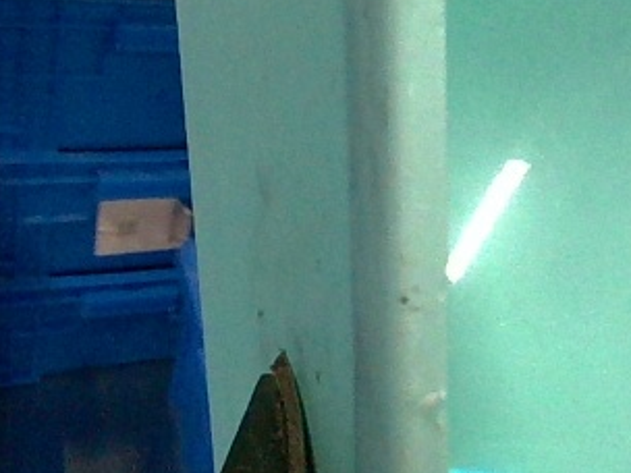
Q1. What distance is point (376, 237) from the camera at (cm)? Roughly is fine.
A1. 6 centimetres

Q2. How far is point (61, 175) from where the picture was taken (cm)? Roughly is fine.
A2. 74 centimetres

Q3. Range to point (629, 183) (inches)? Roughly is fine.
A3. 7 inches

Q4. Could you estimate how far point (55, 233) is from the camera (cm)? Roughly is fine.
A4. 77 centimetres

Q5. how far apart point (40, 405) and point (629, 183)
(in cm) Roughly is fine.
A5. 82 centimetres

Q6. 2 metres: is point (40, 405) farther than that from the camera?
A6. No

